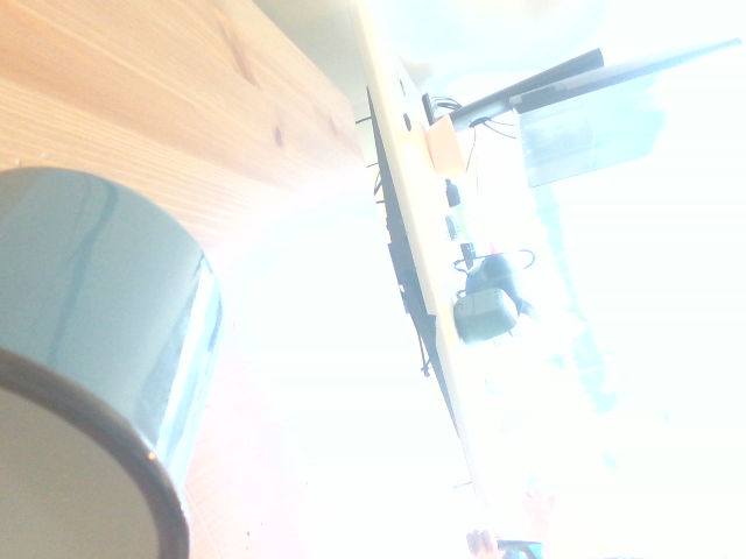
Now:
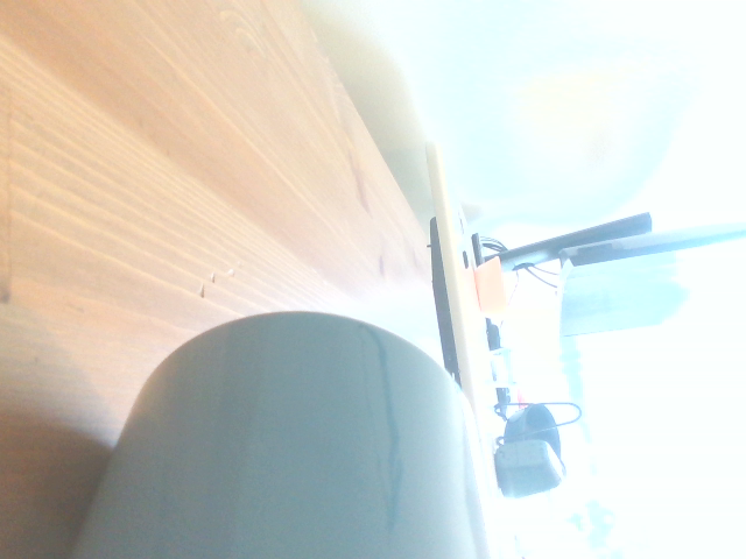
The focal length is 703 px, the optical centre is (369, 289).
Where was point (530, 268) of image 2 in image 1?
[487, 122]
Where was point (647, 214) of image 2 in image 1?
[597, 51]
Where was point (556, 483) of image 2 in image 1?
[512, 325]
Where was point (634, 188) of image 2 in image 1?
[584, 22]
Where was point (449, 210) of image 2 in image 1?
[380, 72]
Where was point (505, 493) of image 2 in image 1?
[466, 341]
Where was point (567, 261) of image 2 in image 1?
[514, 110]
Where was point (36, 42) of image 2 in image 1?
out of view
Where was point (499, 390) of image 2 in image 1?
[463, 246]
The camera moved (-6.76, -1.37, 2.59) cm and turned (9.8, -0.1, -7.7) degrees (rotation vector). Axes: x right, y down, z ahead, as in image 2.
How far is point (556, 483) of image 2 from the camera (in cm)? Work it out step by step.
In image 1: (512, 325)
Lens distortion: small
With the camera's turn undone = (512, 325) rotated by (-9.8, 0.1, 7.7) degrees = (503, 467)
Shift in x = 503 - 556 = -53 px
Pixels from centre = 503 - 369 = 134 px
Depth = (focal length * move right - pixels from centre * move ahead) / shift = (703 * (-6.76) - 134 * 2.59) / (-53) = (-4752.28 - 347.06) / (-53) = -5099.34 / (-53) = 96.2 cm
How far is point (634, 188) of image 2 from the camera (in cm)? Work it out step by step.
In image 1: (584, 22)
Lens distortion: small
With the camera's turn undone = (584, 22) rotated by (-9.8, 0.1, 7.7) degrees = (600, 181)
Shift in x = 600 - 634 = -34 px
Pixels from centre = 600 - 369 = 231 px
Depth = (focal length * move right - pixels from centre * move ahead) / shift = (703 * (-6.76) - 231 * 2.59) / (-34) = (-4752.28 - 598.29) / (-34) = -5350.57 / (-34) = 157.4 cm
